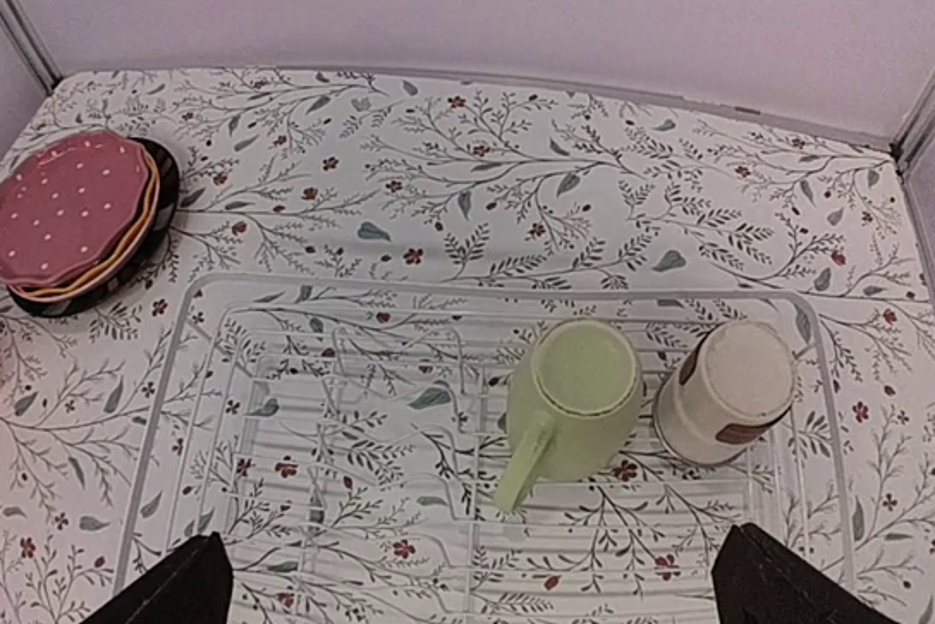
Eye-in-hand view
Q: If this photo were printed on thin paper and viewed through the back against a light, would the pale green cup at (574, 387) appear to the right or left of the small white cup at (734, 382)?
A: Right
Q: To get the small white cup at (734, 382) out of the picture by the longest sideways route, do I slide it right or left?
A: Left
